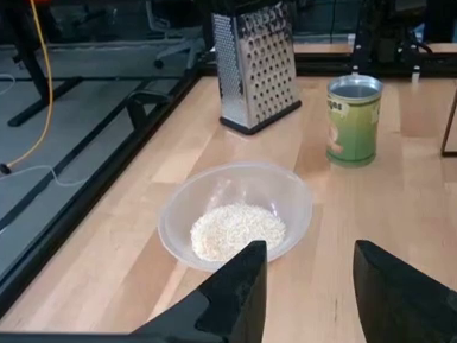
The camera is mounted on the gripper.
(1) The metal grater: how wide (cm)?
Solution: about 12.3cm
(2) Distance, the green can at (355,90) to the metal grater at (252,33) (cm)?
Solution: about 16.5cm
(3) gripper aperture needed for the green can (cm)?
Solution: about 5.9cm
